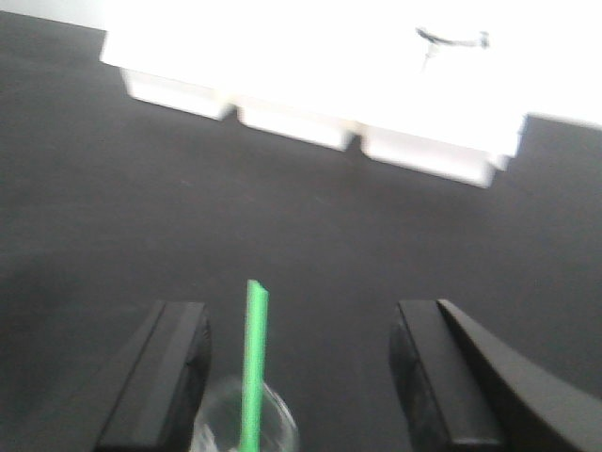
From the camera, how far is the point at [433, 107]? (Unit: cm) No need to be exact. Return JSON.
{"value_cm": 50}
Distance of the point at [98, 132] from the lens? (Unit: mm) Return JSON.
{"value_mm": 540}
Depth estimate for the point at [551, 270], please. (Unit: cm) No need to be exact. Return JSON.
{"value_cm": 40}
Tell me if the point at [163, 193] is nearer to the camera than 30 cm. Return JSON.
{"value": false}
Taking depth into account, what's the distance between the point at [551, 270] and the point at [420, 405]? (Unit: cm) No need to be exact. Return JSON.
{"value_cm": 36}
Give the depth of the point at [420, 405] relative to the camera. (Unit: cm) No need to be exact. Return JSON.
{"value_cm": 9}
